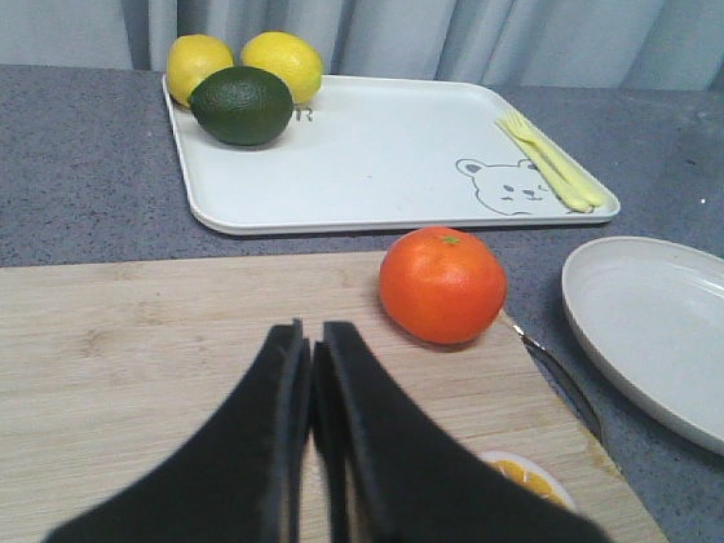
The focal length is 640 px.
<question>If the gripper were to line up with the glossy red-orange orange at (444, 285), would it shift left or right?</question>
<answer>That's right.</answer>
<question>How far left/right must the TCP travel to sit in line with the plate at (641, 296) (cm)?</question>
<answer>Just about 24.7 cm to the right.</answer>
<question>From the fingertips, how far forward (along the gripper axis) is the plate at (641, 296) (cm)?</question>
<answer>32.1 cm.</answer>
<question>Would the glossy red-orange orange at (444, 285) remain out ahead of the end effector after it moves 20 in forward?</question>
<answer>no</answer>
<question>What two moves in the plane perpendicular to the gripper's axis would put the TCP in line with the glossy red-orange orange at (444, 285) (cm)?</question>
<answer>Go 7.5 cm to the right and 8.2 cm down.</answer>
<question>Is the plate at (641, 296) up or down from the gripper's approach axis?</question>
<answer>In the gripper frame, the vertical direction toward the plate at (641, 296) is down.</answer>
